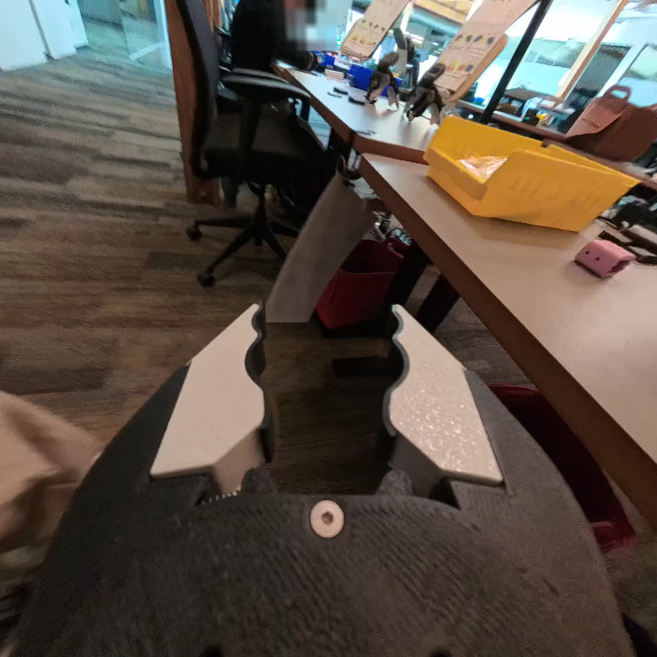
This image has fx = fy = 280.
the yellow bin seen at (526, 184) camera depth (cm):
43.2
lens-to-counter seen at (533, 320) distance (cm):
27.6
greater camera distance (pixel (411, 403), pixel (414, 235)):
pixel (414, 235)
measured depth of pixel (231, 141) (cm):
96.3
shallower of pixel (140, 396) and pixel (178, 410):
pixel (178, 410)
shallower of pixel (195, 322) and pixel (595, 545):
pixel (595, 545)
